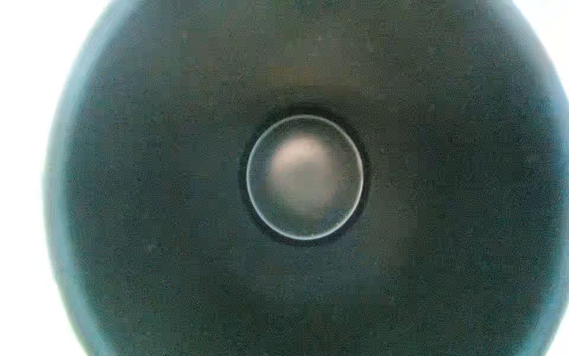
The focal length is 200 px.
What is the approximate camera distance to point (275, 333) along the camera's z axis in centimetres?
6.2

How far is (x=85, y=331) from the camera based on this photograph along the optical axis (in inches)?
1.47

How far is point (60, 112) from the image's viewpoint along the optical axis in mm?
42

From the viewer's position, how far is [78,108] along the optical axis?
45mm

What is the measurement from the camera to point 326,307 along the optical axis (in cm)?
7.7

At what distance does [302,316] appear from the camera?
82 mm
